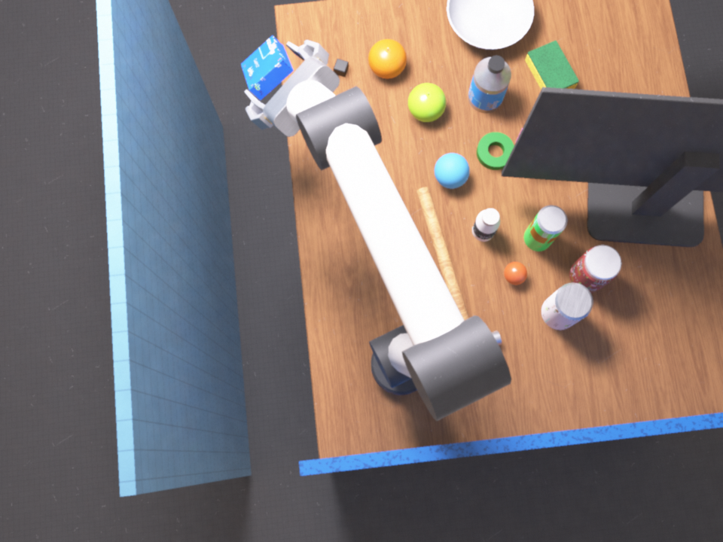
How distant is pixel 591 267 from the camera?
1451 mm

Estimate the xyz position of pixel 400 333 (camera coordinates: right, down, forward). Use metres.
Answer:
(0.062, 0.099, 1.321)

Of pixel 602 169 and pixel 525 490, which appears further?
pixel 525 490

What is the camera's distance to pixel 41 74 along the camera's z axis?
2323 mm

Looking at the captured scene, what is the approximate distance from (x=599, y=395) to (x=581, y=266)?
9.62 inches

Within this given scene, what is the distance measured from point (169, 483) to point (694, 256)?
103.8 cm

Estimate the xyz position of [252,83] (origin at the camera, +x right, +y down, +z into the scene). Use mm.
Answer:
(-172, -297, 1314)

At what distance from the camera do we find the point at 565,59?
162.9cm

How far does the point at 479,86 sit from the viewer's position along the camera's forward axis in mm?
1547

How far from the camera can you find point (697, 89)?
2.303 metres

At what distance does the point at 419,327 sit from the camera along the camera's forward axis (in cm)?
91.2

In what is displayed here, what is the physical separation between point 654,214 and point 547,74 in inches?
13.45

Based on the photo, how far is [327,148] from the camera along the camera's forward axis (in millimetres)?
1087

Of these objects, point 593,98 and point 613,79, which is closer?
point 593,98

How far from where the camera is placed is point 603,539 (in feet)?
6.711

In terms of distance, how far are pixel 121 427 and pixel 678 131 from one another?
0.906 metres

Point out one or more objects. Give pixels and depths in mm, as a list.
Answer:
- bottle [489, 84]: 1533 mm
- jar [596, 268]: 1451 mm
